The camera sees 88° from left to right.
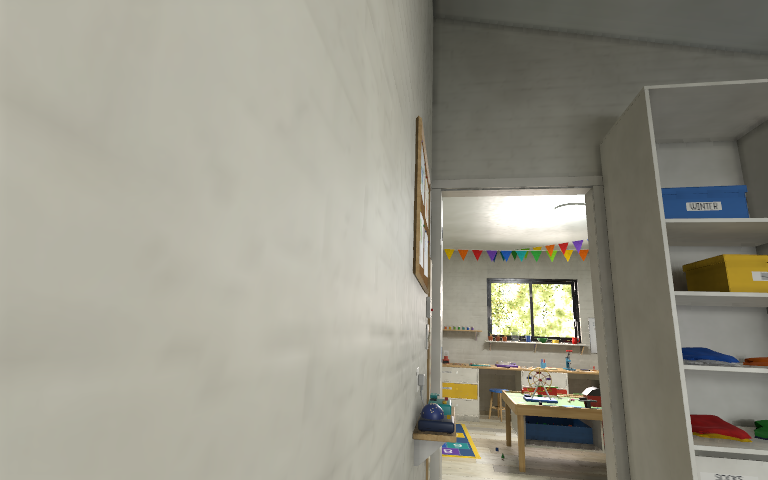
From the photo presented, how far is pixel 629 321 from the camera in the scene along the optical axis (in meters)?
1.988

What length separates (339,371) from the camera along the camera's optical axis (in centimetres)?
42.5

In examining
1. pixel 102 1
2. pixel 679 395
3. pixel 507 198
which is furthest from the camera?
pixel 507 198

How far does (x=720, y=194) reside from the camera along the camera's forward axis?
5.970ft

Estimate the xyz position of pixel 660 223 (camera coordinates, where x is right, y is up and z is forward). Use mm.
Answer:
(1178, 70, 1694)

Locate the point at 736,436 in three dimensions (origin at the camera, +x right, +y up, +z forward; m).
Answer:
(1.450, -0.808, 1.636)

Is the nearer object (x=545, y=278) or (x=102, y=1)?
(x=102, y=1)

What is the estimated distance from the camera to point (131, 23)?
15.2 cm

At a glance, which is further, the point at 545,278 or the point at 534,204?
the point at 545,278

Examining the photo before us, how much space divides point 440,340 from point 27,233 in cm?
229.1

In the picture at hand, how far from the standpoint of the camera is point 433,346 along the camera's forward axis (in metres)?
2.271

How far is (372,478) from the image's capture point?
0.615 metres

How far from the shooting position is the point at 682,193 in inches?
72.77

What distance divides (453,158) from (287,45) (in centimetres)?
232.6

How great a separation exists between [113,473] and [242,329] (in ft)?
0.312

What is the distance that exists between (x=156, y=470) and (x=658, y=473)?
220.3 cm

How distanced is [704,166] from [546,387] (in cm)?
288.8

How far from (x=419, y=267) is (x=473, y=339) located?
17.492ft

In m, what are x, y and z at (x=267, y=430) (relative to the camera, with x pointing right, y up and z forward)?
(-0.076, -0.125, 0.261)

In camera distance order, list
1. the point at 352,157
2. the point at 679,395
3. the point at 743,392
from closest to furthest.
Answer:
the point at 352,157 → the point at 679,395 → the point at 743,392

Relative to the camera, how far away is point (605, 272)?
221.5cm

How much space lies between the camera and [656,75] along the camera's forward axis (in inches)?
96.16

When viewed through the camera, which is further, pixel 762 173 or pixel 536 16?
pixel 536 16
